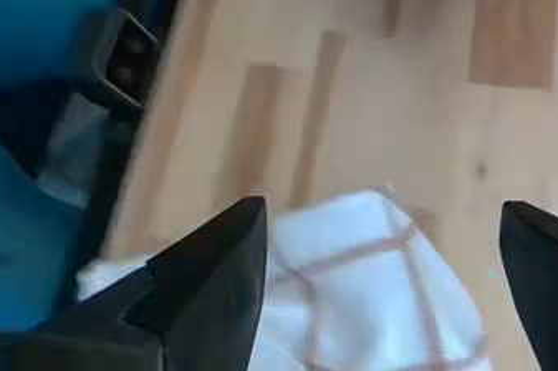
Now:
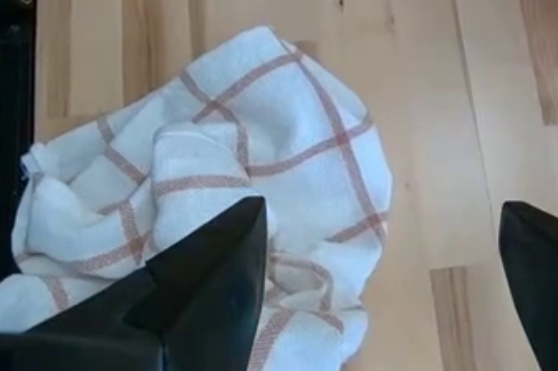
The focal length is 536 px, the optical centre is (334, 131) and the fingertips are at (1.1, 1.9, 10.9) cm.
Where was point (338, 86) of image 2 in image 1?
[451, 287]
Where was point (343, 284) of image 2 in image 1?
out of view
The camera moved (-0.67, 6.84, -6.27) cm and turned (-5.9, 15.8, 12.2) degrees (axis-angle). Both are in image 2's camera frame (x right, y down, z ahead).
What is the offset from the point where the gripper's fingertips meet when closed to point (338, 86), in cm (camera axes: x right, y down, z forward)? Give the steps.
In image 1: (451, 287)
Lens distortion: small
Without the rotation = (451, 287) rotated by (5.9, -15.8, -12.2) degrees = (324, 214)
Parallax in y = 214 - 86 = 128 px
Pixels from centre = 214 - 131 = 83 px
Depth = (focal length × move down - pixels from centre × move ahead) / parallax = (536 × 6.84 - 83 × (-6.27)) / 128 = (3666.24 - (-520.41)) / 128 = 4186.65 / 128 = 32.7 cm
Right of the camera = (x - centre x) × depth / focal length = (338 - 334) × 32.7 / 536 = 0.2 cm
Down from the camera = (y - centre y) × depth / focal length = (86 - 131) × 32.7 / 536 = -2.7 cm
Offset = (right, down, depth) - fingertips = (0.2, -2.7, 32.7) - (1.1, 1.9, 10.9) = (-0.9, -4.6, 21.8) cm
Between the fingers? no
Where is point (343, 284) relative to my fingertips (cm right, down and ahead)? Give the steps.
In image 1: out of view, so can't triangulate
Estimated depth ≈ 28.7 cm
Right of the camera = (x - centre x) × depth / focal length = (343 - 334) × 28.7 / 536 = 0.5 cm
Down from the camera = (y - centre y) × depth / focal length = (284 - 131) × 28.7 / 536 = 8.2 cm
Offset = (right, down, depth) - fingertips = (0.5, 8.2, 28.7) - (1.1, 1.9, 10.9) = (-0.6, 6.3, 17.8) cm
Between the fingers? no
